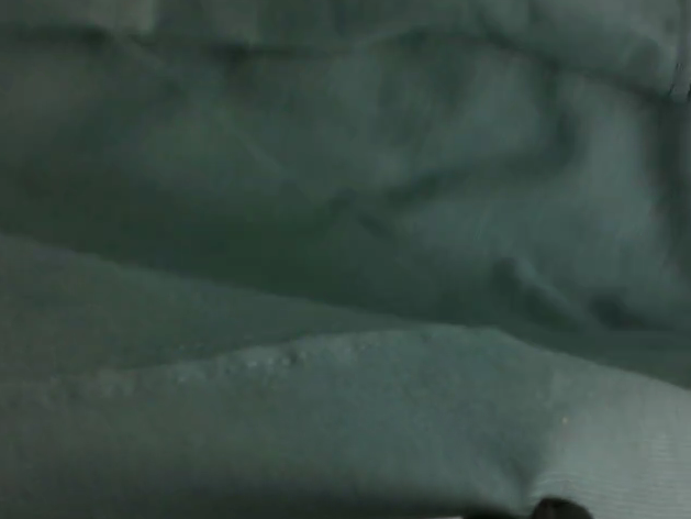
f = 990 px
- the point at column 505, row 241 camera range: 25.6 cm
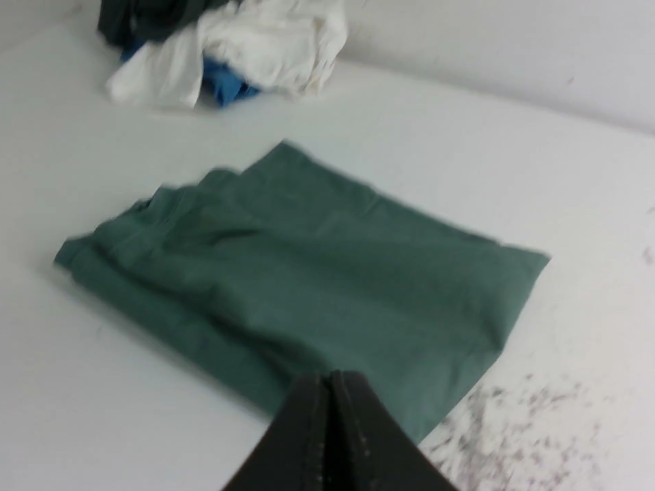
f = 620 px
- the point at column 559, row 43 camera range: 71.6 cm
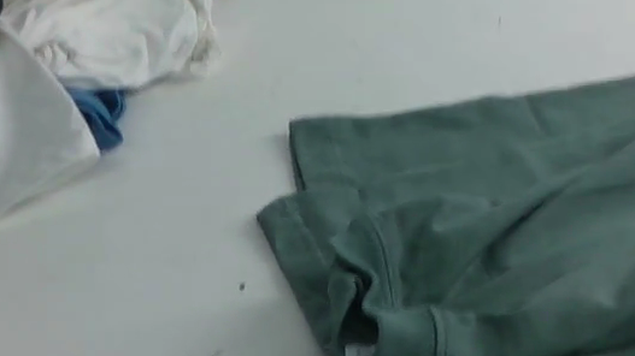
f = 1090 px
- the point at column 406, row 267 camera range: 49.7 cm
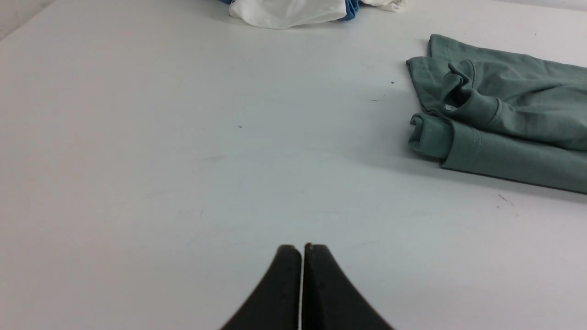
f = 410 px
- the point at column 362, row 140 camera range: 36.7 cm
